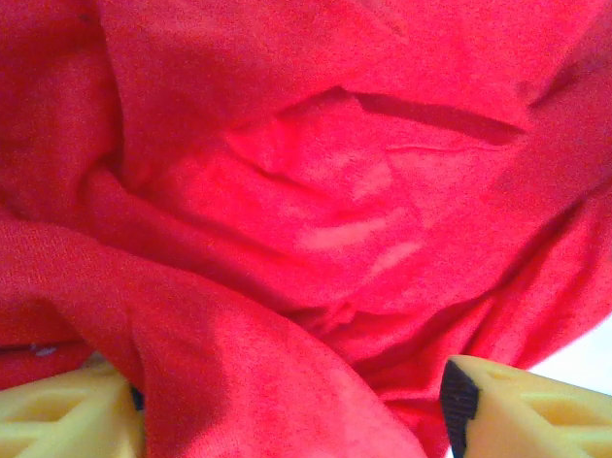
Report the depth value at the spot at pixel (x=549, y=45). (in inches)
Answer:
7.4 in
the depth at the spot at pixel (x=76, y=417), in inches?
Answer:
2.4 in
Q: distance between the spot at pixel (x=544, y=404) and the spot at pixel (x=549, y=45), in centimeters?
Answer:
18.4 cm
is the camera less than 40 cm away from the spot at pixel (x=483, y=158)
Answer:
Yes
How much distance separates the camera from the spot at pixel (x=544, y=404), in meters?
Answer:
0.072 m
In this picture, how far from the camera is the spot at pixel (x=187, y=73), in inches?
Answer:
4.5 in
